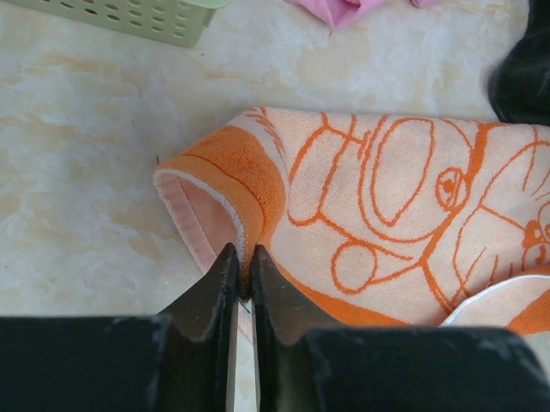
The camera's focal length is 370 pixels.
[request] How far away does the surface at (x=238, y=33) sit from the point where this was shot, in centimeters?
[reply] 29.9
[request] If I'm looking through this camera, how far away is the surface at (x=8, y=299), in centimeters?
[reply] 24.4
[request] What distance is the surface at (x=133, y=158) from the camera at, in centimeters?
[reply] 27.2
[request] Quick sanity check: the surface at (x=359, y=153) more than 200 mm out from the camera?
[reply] yes
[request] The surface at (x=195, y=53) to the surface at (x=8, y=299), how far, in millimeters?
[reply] 228
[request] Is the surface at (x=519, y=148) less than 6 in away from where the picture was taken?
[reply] no
